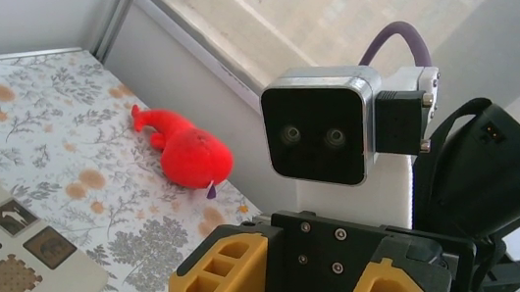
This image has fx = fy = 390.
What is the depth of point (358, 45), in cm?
73.5
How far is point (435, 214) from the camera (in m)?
0.205
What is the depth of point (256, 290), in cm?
15.3
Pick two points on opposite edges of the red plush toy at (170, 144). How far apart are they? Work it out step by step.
Real span ≈ 20.9 cm
Edge pixels: (133, 122), (226, 178)
Span in pixels = √((226 - 133)² + (178 - 122)²) = 109 px
